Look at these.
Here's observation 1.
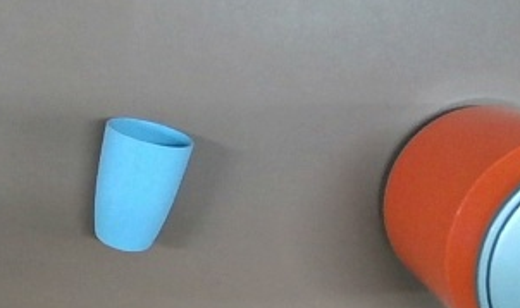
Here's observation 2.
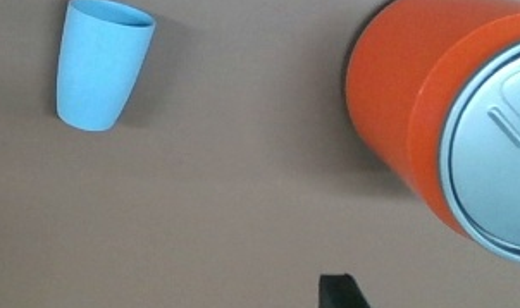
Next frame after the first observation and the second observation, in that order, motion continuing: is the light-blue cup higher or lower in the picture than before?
higher
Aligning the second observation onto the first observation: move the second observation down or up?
down
